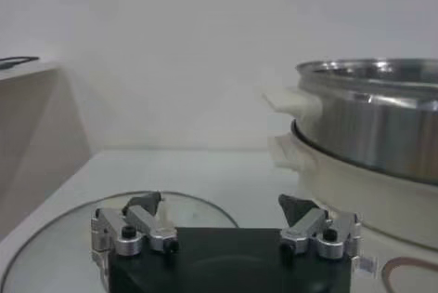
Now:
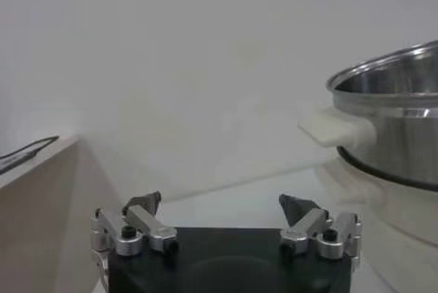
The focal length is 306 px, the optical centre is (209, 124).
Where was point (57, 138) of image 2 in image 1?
[37, 59]
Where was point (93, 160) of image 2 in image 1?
[67, 90]
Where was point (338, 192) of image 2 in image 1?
[279, 157]
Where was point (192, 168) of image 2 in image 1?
[161, 122]
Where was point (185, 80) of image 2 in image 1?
[175, 36]
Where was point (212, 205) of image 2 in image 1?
[171, 159]
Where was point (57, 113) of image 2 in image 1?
[42, 34]
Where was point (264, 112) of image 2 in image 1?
[242, 86]
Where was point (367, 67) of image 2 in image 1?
[336, 65]
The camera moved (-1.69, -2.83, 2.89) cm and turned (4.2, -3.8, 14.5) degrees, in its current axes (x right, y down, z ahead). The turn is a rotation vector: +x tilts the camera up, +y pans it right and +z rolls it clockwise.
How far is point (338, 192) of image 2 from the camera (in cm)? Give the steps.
Match in image 1: (279, 157)
Lens distortion: small
Corrected for the turn = (279, 157) rotated by (-4.2, 3.8, -14.5) degrees = (310, 159)
Disparity in y = 159 - 192 = -33 px
Pixels from centre = 159 - 124 = 35 px
Depth = (focal length * move down - pixels from centre * move ahead) / disparity = (306 * (-2.83) - 35 * 2.89) / (-33) = (-865.98 - 101.15) / (-33) = -967.13 / (-33) = 29.3 cm
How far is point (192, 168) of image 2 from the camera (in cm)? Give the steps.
Match in image 1: (161, 122)
Lens distortion: small
Corrected for the turn = (161, 122) rotated by (-4.2, 3.8, -14.5) degrees = (185, 154)
Disparity in y = 154 - 168 = -14 px
Pixels from centre = 154 - 124 = 30 px
Depth = (focal length * move down - pixels from centre * move ahead) / disparity = (306 * (-2.83) - 30 * 2.89) / (-14) = (-865.98 - 86.7) / (-14) = -952.68 / (-14) = 68.0 cm
